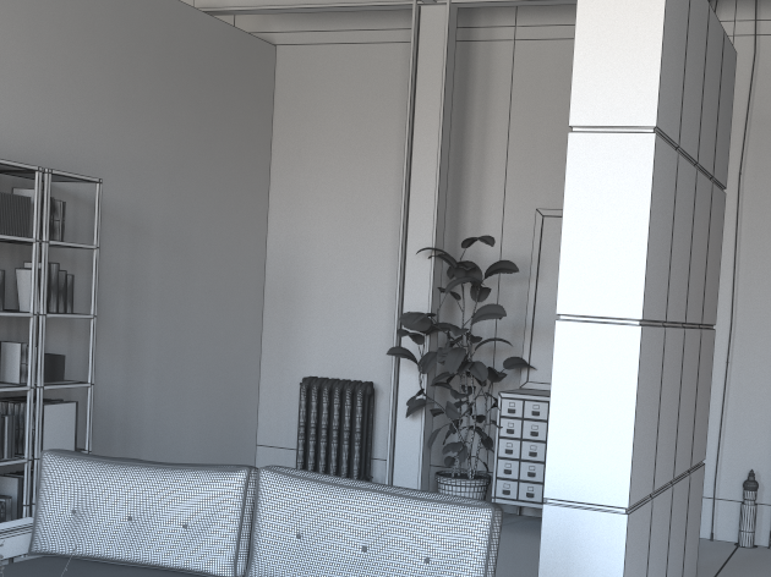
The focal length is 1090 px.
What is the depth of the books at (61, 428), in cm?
654.2
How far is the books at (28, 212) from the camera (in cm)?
637.2
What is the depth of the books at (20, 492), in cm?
655.2
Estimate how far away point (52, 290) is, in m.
6.444
